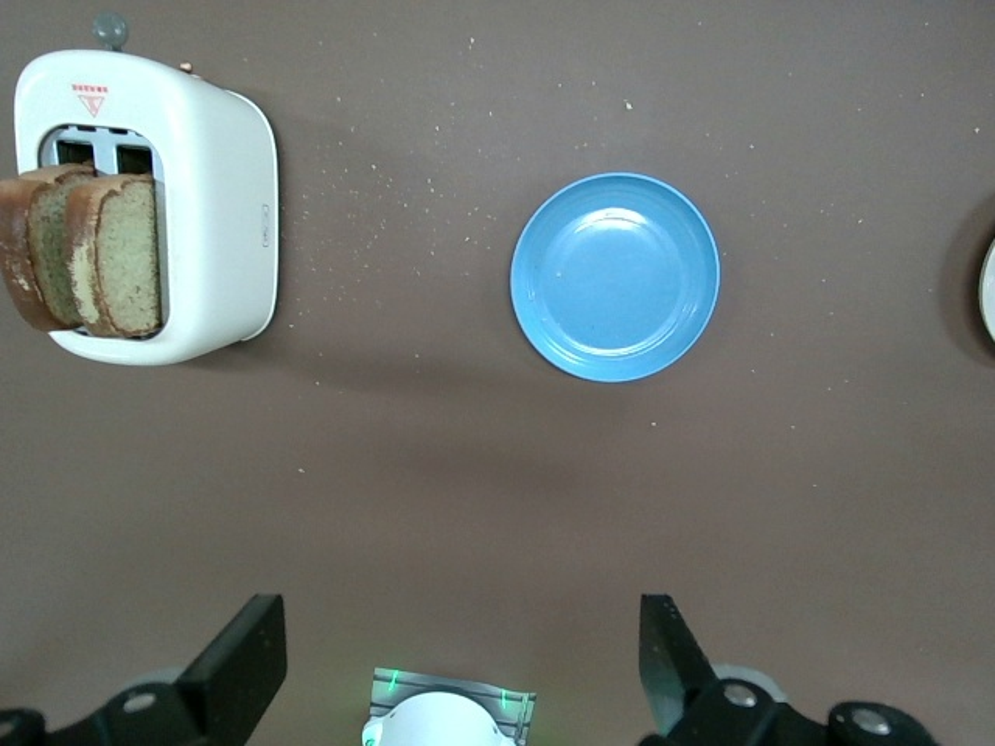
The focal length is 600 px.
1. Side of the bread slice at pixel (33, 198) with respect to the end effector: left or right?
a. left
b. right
a. left
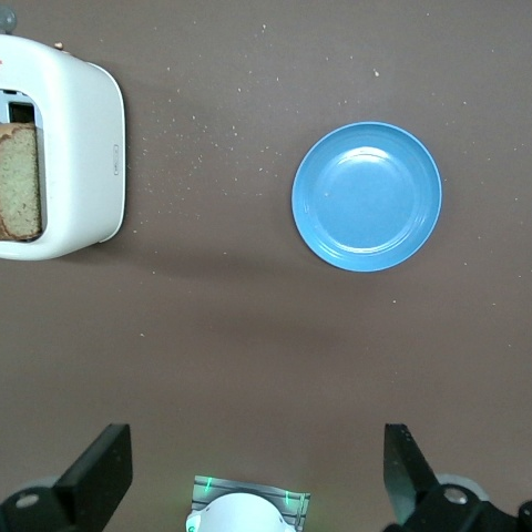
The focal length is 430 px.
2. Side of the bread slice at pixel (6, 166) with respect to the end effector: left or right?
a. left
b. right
a. left
